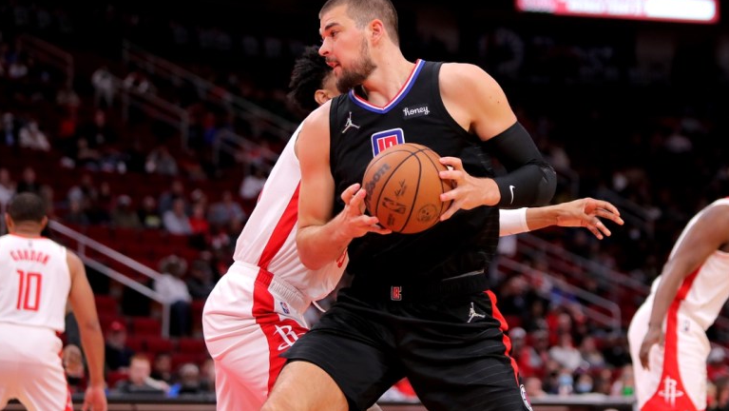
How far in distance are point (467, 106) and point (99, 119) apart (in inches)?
528

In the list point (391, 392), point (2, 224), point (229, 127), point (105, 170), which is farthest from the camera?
point (229, 127)

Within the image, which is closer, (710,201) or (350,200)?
(350,200)

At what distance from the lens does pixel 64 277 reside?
5.72 metres

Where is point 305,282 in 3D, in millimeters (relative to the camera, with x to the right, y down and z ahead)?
(-258, 335, 4178)

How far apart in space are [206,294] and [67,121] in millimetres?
5216

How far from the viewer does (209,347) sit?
4.10 m

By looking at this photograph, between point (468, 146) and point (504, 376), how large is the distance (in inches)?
34.3

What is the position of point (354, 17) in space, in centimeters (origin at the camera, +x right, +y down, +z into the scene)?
(-4, -74, 378)

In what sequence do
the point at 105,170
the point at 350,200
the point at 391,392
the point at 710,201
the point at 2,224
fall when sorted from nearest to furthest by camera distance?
the point at 350,200, the point at 391,392, the point at 2,224, the point at 105,170, the point at 710,201

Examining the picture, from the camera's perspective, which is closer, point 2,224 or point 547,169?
point 547,169

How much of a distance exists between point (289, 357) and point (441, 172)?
921 mm

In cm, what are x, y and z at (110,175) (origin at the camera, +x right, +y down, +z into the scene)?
(-398, -47, 1495)

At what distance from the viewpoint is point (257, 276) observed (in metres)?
4.15

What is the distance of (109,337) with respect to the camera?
10456mm

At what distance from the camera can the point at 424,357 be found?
3550 mm

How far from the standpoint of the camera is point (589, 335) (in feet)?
51.4

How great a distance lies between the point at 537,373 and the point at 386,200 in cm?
1050

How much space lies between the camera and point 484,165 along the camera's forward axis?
12.0ft

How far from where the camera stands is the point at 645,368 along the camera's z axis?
518 centimetres

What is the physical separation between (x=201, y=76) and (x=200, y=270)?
8.92 m

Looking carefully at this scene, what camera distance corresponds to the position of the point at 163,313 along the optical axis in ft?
39.6

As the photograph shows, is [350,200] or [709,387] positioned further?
[709,387]
